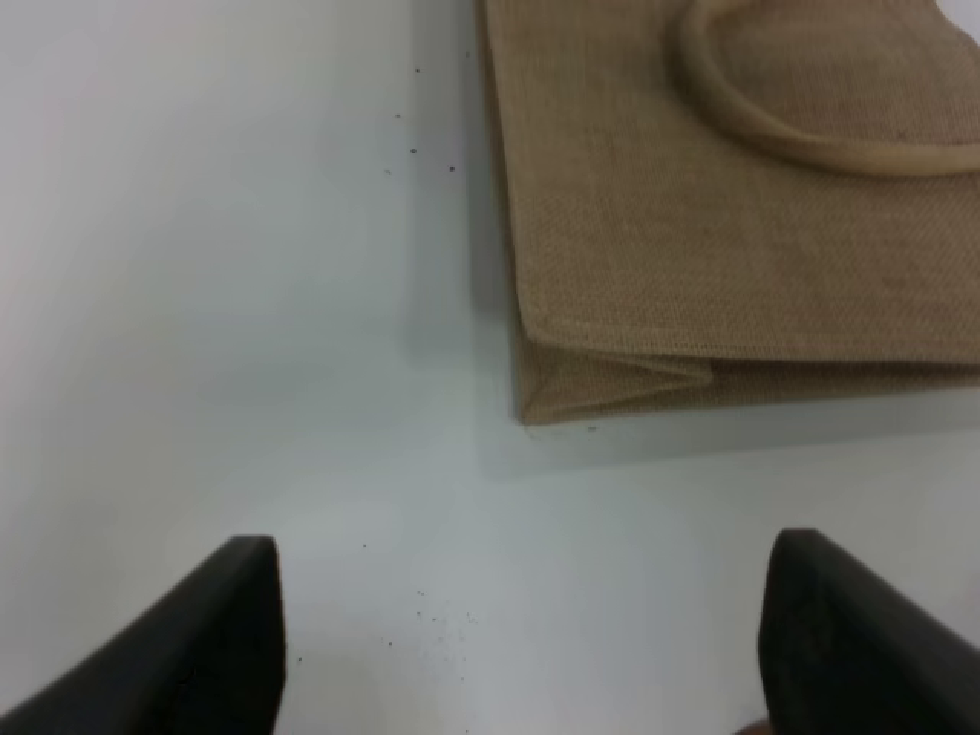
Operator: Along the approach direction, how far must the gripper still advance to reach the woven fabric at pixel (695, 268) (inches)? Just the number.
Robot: 10
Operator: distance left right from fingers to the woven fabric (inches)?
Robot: right 3
